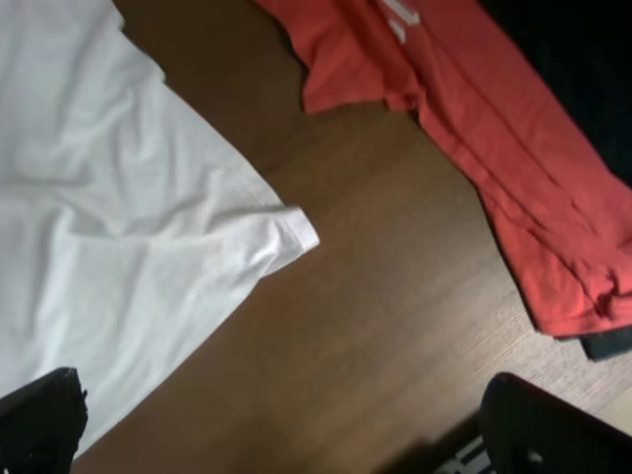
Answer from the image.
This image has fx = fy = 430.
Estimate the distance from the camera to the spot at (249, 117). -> 429mm
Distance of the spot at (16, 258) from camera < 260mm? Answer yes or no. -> No
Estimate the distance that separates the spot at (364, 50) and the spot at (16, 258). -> 405mm
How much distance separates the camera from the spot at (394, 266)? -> 431mm
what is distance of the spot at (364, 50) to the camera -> 427mm
